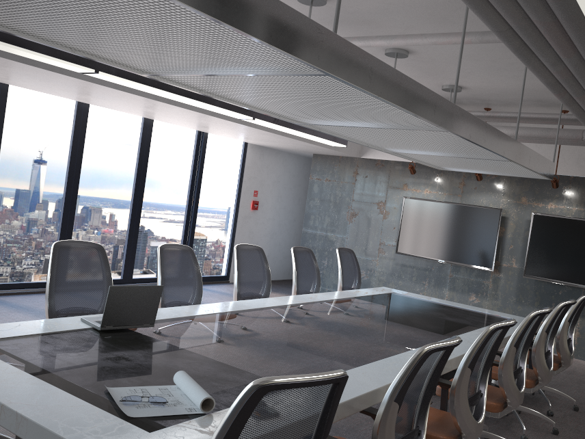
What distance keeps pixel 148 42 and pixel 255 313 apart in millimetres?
2532

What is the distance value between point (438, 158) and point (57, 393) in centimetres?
491

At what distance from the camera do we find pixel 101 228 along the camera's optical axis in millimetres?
8706

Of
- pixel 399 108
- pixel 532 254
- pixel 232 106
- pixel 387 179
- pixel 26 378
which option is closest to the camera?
pixel 26 378

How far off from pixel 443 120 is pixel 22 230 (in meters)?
5.82

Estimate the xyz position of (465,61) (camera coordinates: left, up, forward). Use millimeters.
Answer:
(-1817, 1659, 6327)

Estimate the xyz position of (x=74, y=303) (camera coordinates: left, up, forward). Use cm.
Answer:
(152, -58, 427)

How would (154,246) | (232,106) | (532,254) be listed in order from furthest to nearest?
(154,246)
(532,254)
(232,106)

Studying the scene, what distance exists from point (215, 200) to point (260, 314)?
5.91m

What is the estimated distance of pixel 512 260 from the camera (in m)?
9.01

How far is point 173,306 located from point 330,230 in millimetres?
6136

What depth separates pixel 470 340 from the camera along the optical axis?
4867 millimetres

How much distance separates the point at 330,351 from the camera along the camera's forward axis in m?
3.90

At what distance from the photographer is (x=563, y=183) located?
8658 millimetres

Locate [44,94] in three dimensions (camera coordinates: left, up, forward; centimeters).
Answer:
(316, 159, 770)

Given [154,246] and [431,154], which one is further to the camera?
[154,246]

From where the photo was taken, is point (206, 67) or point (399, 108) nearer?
point (206, 67)

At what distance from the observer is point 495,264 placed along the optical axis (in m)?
9.15

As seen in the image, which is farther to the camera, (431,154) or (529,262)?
(529,262)

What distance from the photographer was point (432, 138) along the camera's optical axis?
15.9 ft

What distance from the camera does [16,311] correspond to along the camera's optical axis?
6.85 metres

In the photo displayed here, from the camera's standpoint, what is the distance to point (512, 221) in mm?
9034

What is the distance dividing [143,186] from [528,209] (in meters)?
5.76
